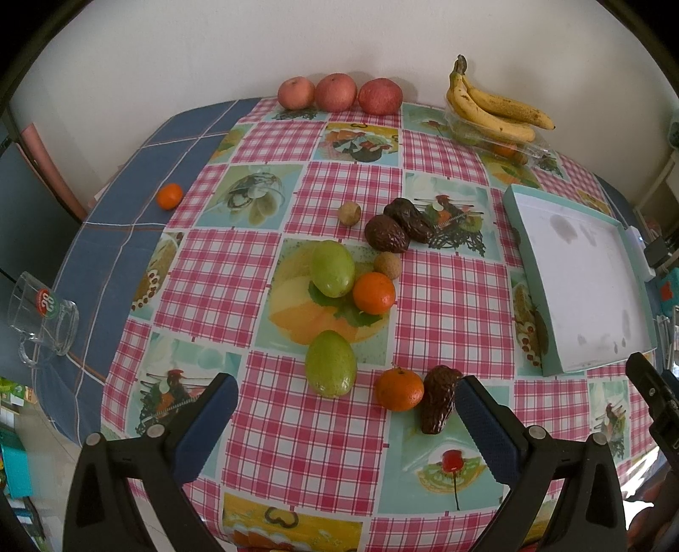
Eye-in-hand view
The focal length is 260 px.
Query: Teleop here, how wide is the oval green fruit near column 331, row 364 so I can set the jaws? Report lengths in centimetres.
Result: Approximately 3.8 centimetres.
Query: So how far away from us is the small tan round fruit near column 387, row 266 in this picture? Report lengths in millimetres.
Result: It's roughly 226 millimetres from the lens.
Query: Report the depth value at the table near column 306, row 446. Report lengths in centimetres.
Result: 18.0 centimetres from the camera.
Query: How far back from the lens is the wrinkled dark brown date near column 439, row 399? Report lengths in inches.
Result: Roughly 6.9 inches from the viewpoint.
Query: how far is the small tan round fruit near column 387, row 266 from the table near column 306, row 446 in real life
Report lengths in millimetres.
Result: Somewhere around 166 millimetres.
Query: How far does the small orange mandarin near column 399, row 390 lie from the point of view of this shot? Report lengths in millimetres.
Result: The small orange mandarin near column 399, row 390 sits about 174 millimetres away.
